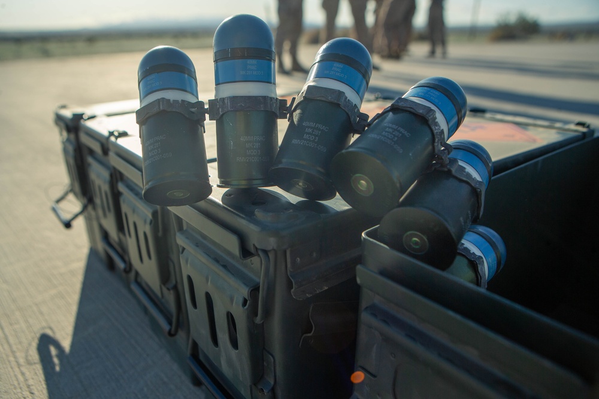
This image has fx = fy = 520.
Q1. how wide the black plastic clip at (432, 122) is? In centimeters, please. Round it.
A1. 5 centimeters

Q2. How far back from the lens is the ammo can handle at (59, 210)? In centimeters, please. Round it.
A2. 68 centimeters

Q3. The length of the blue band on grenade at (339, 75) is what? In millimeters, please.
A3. 40 millimeters

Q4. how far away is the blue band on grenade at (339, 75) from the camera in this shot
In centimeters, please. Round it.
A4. 35 centimeters

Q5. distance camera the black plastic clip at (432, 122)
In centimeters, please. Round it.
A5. 32 centimeters

